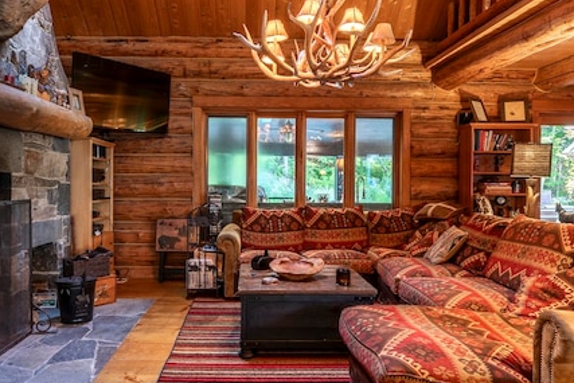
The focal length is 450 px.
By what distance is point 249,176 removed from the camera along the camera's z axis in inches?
211

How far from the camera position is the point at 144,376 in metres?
2.62

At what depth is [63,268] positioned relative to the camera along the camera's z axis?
3.88 metres

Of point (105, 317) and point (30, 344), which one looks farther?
point (105, 317)

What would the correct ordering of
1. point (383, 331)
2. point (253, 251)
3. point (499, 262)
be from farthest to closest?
point (253, 251)
point (499, 262)
point (383, 331)

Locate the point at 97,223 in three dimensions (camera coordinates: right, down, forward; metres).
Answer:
(-2.03, 0.35, 4.70)

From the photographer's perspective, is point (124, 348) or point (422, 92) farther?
point (422, 92)

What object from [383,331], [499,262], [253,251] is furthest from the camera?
[253,251]

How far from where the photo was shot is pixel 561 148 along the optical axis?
569cm

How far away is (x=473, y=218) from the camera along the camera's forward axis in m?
4.10

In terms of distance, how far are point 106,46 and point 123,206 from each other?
1859 millimetres

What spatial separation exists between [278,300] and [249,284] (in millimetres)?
241

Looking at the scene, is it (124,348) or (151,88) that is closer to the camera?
(124,348)

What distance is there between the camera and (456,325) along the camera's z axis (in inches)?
89.1

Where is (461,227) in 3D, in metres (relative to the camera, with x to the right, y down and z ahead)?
(1.58, 0.33, 4.15)

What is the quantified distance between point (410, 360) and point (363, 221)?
3072 millimetres

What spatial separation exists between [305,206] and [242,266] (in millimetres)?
1546

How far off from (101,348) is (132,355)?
0.85 feet

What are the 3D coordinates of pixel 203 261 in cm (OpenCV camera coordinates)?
(-83, 70, 442)

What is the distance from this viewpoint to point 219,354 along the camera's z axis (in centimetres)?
300

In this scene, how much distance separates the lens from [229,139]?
540cm

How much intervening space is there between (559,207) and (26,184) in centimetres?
566

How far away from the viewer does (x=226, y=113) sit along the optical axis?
533 centimetres
